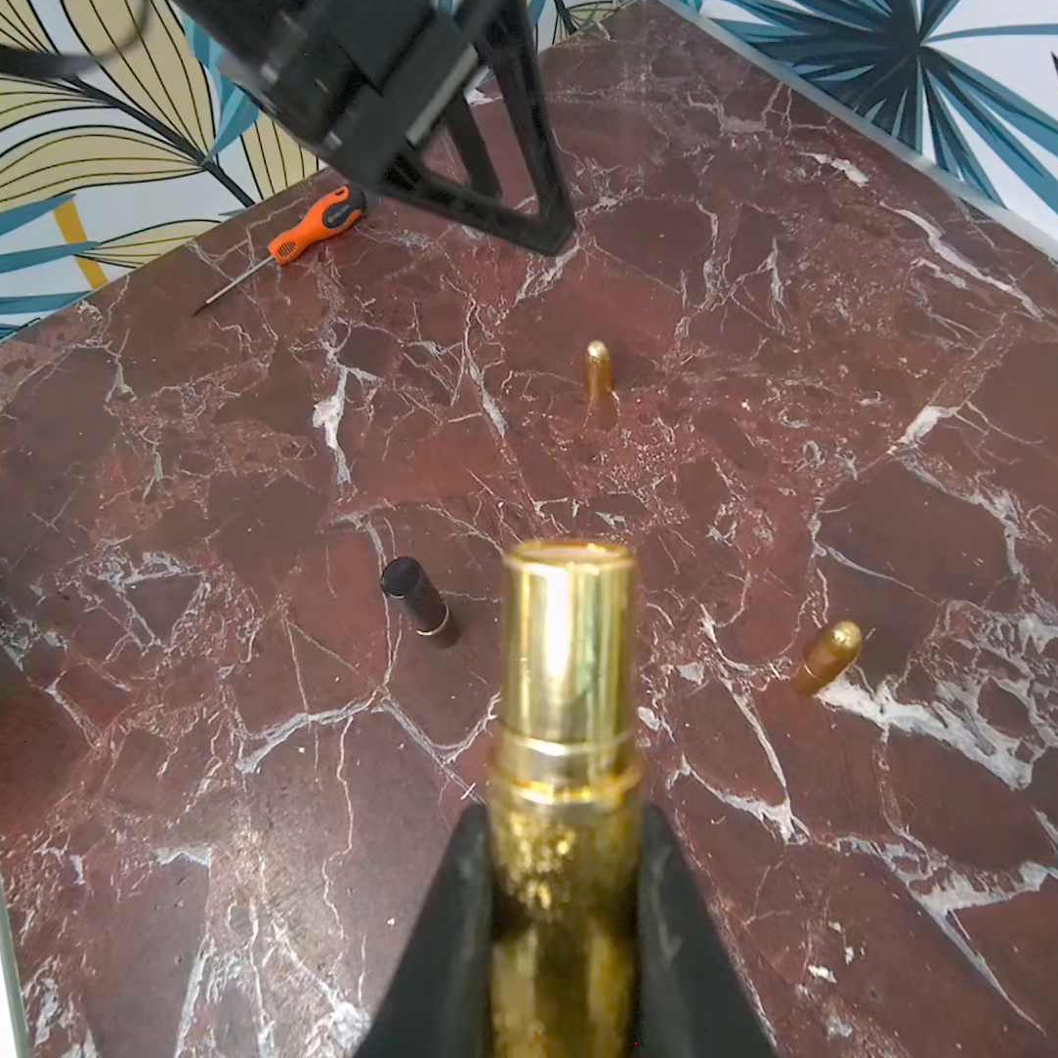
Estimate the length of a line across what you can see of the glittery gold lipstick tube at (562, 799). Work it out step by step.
Actual size ≈ 1.7 cm
Endpoints: (487, 799), (638, 799)
Apparent size = 638 - 487 = 151 px
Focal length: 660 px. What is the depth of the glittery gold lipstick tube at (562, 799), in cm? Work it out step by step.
Depth = focal length × actual size / apparent size = 660 × 1.7 / 151 = 7.4 cm
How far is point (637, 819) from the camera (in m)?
0.08
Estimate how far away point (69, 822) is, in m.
0.34
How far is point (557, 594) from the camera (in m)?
0.07
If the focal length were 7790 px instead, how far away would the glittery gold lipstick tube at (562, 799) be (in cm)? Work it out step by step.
Depth = focal length × actual size / apparent size = 7790 × 1.7 / 151 = 87.7 cm
